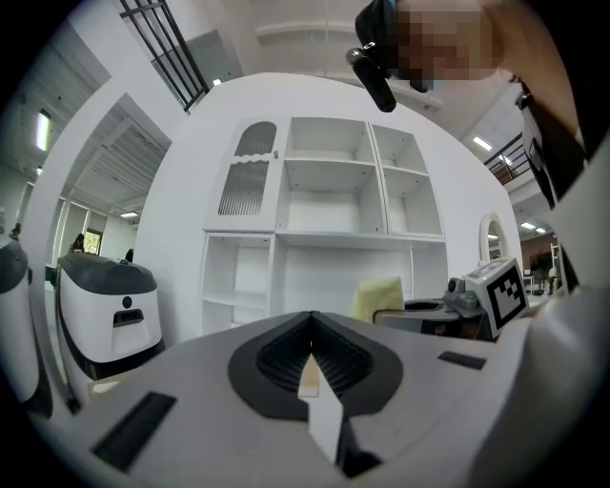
- distance camera to the white shelving seen at [324, 219]: 29.9 inches
- dist the spot at pixel [340, 254] to the spot at pixel [178, 199]: 48.9 inches
- closer to camera (the spot at pixel [198, 186] vs the spot at pixel [340, 254]): the spot at pixel [340, 254]
- farther from lens, the spot at pixel [178, 199] or the spot at pixel [400, 178]: the spot at pixel [178, 199]
- the spot at pixel [360, 121] distance from lens: 23.9 inches
- estimated depth of the spot at pixel [421, 207]: 23.8 inches
